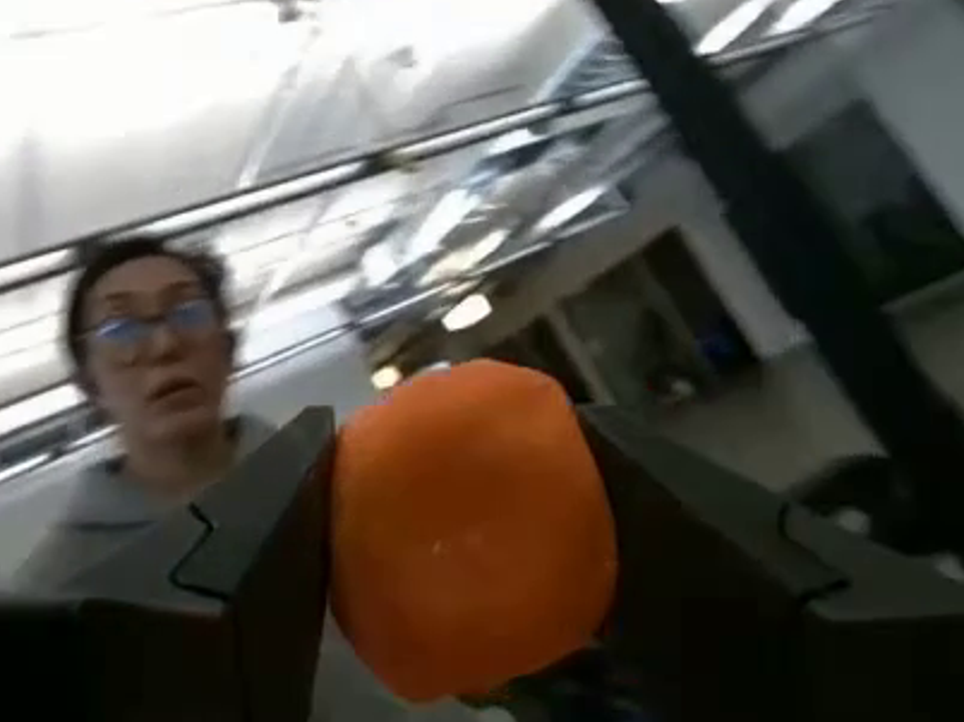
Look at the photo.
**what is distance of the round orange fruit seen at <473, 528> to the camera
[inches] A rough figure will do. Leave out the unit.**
3

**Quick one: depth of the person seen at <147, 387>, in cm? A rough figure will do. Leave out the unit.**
66

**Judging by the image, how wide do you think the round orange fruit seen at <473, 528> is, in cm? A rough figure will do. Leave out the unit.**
3

